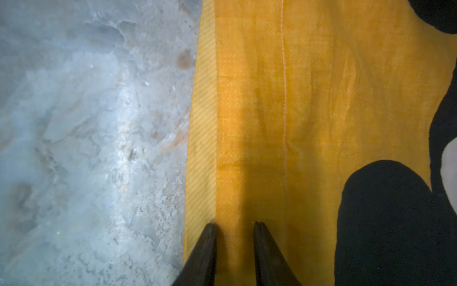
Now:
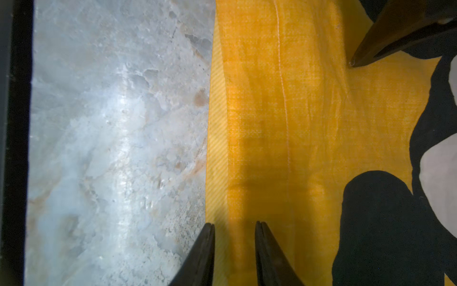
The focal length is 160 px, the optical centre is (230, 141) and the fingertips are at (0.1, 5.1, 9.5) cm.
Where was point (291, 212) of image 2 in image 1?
[286, 197]
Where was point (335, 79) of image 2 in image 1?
[350, 48]
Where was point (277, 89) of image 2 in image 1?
[277, 55]
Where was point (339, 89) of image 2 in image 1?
[354, 60]
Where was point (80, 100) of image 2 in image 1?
[39, 50]
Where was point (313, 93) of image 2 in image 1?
[318, 61]
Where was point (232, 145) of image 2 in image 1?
[222, 116]
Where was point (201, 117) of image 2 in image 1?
[184, 82]
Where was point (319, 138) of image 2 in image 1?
[322, 115]
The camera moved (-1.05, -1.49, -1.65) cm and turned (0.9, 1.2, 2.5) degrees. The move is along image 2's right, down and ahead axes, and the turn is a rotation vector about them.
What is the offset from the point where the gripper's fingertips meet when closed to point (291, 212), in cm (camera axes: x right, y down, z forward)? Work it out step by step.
Match in image 1: (286, 197)
Lens distortion: small, but non-square pixels can throw off triangulation
Depth by eye ≈ 11.0 cm
Right of the camera ≈ 4.2 cm
Down from the camera ≈ 4.5 cm
From the fingertips = (right, down, depth) - fingertips = (4.2, 4.5, 11.0) - (0.1, 5.1, 9.5) = (4.1, -0.6, 1.5) cm
Between the fingers? no
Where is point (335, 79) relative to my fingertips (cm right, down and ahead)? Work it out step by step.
Match in image 1: (350, 48)
Lens distortion: small
Without the rotation = (350, 48) rotated by (-0.9, -1.2, -2.5) degrees = (340, 48)
Parallax in y = 48 - 79 = -31 px
Pixels from centre = 48 - 141 = -93 px
Depth = (focal length × move down - pixels from centre × move ahead) / parallax = (160 × (-1.49) - (-93) × (-1.65)) / (-31) = (-238.4 - 153.45) / (-31) = -391.85 / (-31) = 12.6 cm
Right of the camera ≈ 8.3 cm
Down from the camera ≈ -4.5 cm
From the fingertips = (right, down, depth) - fingertips = (8.3, -4.5, 12.6) - (0.1, 5.1, 9.5) = (8.2, -9.6, 3.1) cm
Between the fingers? no
